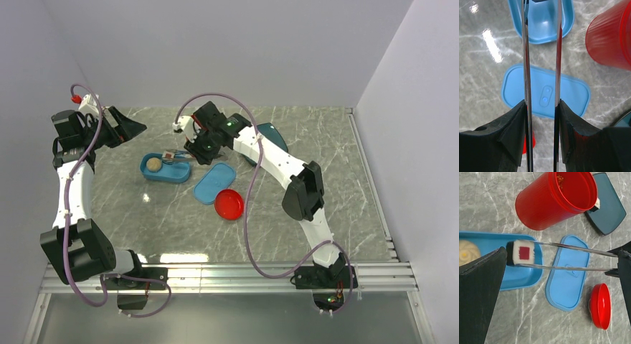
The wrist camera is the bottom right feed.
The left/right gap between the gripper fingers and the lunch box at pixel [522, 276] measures 9.2 centimeters left.
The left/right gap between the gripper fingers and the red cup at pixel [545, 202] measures 4.1 centimeters left.
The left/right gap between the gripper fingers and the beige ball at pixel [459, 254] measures 17.1 centimeters left.
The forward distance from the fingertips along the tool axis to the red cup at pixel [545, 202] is 19.0 centimeters.
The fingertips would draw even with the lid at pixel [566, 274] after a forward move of 14.0 centimeters.
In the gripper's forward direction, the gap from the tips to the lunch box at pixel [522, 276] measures 10.1 centimeters.
